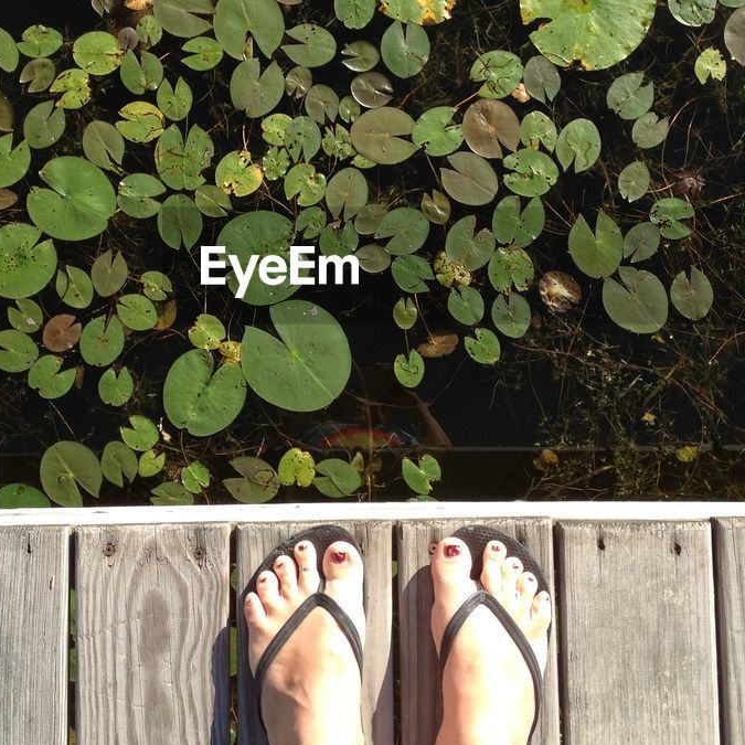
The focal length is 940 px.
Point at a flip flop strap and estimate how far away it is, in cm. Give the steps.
Position in the image: (514, 638)
Opposite edges: (464, 600), (540, 719)
Span in the image = √((540 − 464)² + (719 − 600)²) = 141 px
True span ≈ 12.7 cm
Depth = focal length × true span ÷ span in the image = 940 × 12.7 ÷ 141 = 84.7 cm
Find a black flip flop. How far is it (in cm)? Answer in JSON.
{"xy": [495, 606], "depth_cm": 84.6}
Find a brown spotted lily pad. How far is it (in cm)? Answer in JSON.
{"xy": [587, 2], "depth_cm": 93.2}
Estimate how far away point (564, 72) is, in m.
0.940
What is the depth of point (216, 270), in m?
0.938
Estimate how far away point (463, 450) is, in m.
0.957
